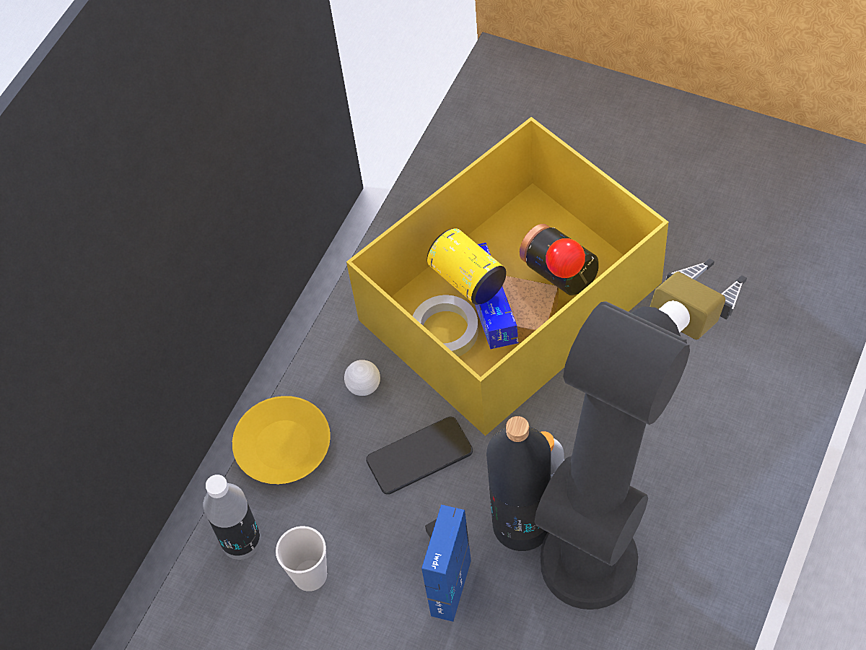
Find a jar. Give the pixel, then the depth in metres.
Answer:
[537,262], 2.350 metres

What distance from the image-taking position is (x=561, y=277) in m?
2.321

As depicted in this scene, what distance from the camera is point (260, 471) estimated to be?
2274 mm

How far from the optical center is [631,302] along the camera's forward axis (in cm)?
237.9

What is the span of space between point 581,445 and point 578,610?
359mm

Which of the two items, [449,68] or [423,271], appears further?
[449,68]

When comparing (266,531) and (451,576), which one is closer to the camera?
(451,576)

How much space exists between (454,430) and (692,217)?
22.17 inches

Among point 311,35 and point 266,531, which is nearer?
point 266,531

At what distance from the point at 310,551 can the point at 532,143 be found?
77.0 centimetres

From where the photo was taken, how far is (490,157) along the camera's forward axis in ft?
7.809

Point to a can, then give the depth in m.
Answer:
(466, 266), 2.268 m

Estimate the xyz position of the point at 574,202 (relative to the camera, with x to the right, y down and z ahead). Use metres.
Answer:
(0.235, -0.204, 2.466)

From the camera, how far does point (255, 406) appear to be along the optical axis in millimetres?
2323

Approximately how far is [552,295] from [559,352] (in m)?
0.112

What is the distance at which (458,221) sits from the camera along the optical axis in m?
2.438

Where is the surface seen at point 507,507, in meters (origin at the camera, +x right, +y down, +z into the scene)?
(0.104, 0.255, 2.067)

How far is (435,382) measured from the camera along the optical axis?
7.594ft

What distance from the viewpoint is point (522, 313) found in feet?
7.691
